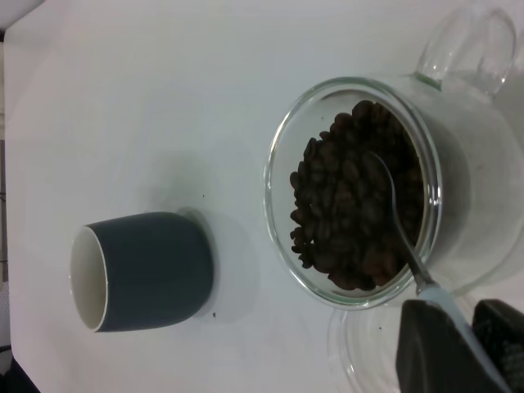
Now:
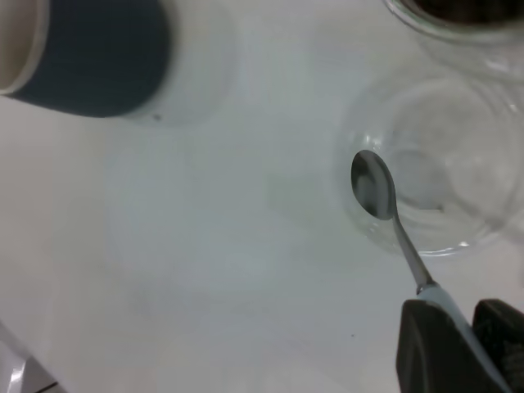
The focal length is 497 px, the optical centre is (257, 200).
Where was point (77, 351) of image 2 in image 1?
out of view
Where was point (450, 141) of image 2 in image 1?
hidden
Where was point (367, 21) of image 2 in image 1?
hidden
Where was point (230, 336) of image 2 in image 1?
out of view
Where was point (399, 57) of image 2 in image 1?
hidden
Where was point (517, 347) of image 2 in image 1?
on the gripper
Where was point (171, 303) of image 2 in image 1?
out of view
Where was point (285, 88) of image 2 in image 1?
[293, 283]
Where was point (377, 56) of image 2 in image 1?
hidden
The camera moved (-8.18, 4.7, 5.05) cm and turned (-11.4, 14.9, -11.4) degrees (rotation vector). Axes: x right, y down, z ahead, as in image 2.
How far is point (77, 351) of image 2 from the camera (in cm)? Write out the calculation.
Match in image 1: out of view, so can't triangulate
Depth by eye: about 40.5 cm
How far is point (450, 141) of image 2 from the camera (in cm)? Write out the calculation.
Match in image 1: hidden, so can't triangulate
Depth by eye: about 22.5 cm
